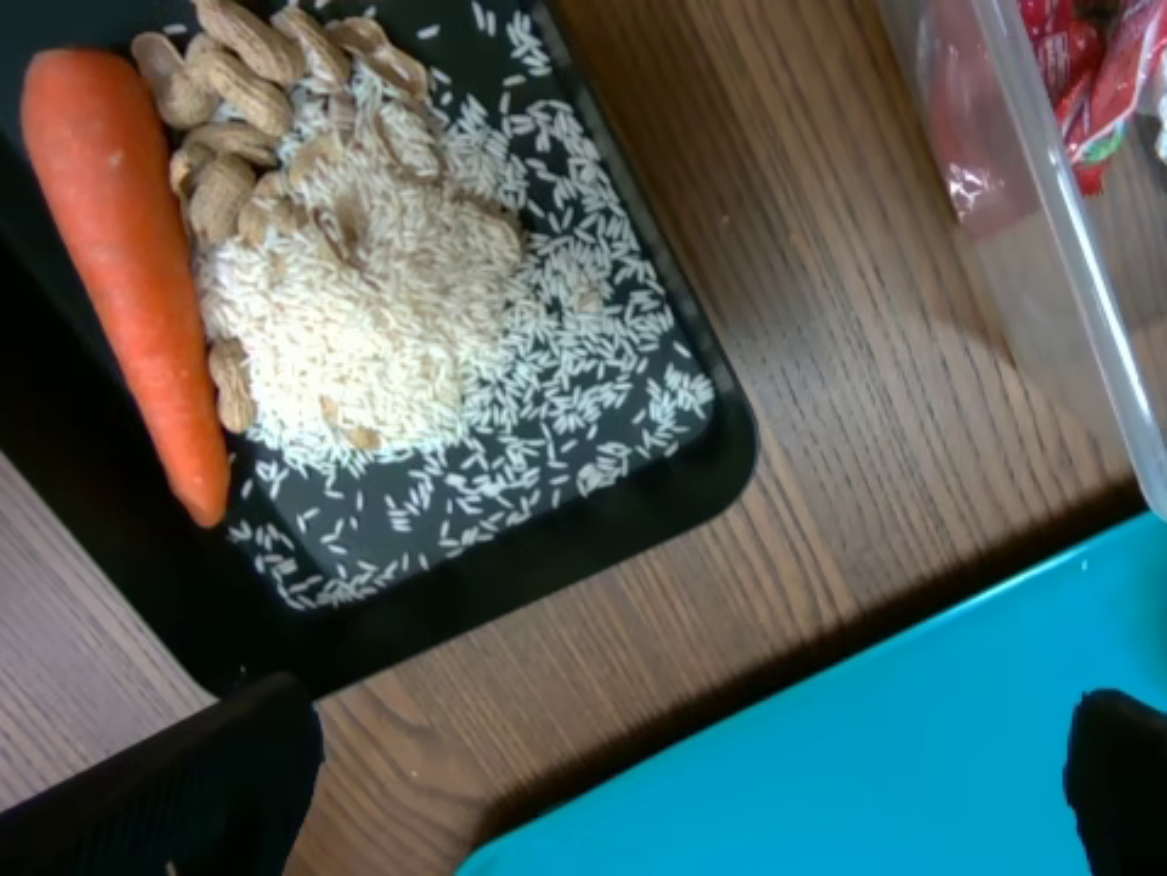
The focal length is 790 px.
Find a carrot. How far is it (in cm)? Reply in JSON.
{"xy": [96, 144], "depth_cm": 19.8}
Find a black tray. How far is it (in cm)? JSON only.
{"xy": [8, 339], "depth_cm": 22.4}
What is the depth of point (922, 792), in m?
0.307
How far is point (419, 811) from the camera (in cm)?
30.7
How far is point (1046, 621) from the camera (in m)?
0.283
